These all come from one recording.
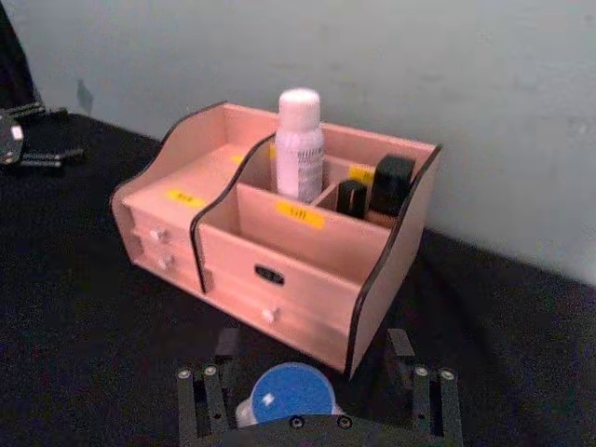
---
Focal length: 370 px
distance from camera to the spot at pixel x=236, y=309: 14.1 inches.
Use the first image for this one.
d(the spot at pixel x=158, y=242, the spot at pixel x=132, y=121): 18.9 inches.
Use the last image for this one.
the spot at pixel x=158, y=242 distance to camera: 15.0 inches.
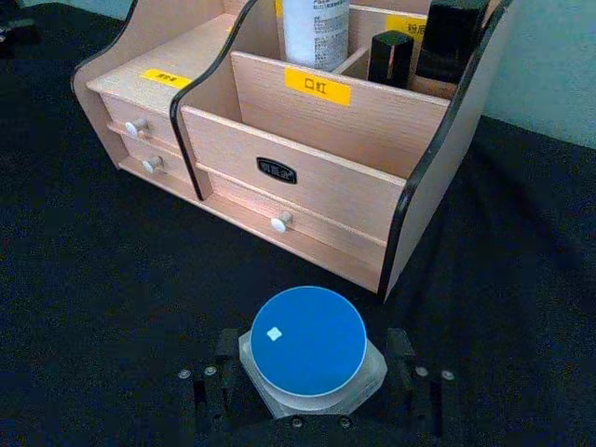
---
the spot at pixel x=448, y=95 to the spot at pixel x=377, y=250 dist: 4.0 inches.
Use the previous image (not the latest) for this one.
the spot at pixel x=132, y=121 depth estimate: 29.7 inches.
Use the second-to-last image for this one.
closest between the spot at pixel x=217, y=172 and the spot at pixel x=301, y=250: The spot at pixel x=301, y=250.
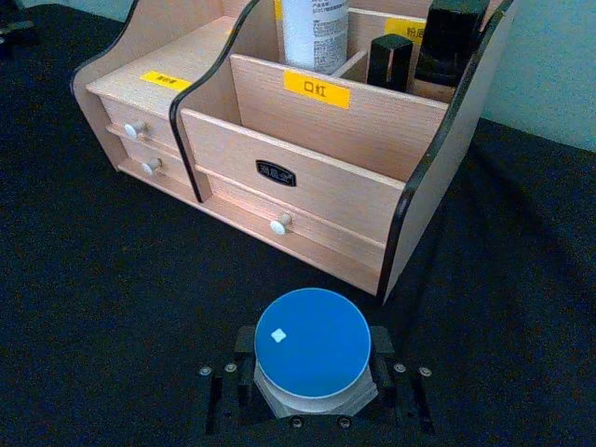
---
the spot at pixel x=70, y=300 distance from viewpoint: 10.1 inches.
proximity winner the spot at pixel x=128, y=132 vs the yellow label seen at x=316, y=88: The yellow label seen at x=316, y=88.
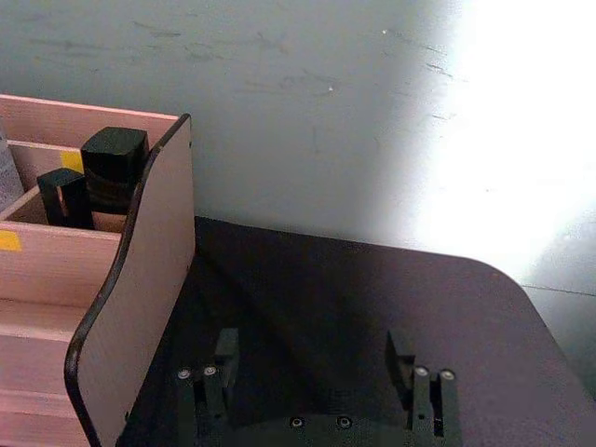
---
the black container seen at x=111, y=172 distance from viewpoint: 8.0 inches.
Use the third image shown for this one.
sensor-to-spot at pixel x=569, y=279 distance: 9.4 inches.
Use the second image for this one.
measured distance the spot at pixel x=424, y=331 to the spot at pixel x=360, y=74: 7.2 inches.
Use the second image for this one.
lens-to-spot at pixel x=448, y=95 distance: 8.6 inches.
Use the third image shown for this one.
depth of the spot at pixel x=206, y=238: 11.3 inches.
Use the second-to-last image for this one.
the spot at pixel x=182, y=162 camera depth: 11.6 inches.
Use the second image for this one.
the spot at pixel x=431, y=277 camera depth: 9.8 inches.
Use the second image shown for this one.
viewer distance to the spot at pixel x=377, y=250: 9.0 inches.
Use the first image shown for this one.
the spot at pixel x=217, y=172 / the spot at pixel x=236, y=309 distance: 6.4 inches.
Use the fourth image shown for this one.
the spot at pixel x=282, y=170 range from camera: 15.1 inches.
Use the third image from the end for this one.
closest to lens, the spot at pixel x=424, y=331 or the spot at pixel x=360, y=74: The spot at pixel x=424, y=331.
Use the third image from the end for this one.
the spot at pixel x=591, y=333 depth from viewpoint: 8.4 inches.
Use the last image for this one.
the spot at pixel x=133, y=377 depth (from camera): 8.8 inches.
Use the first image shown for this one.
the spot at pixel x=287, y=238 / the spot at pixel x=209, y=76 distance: 13.8 inches.
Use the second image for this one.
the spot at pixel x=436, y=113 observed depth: 8.1 inches.
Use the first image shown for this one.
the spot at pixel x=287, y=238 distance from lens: 14.1 inches.
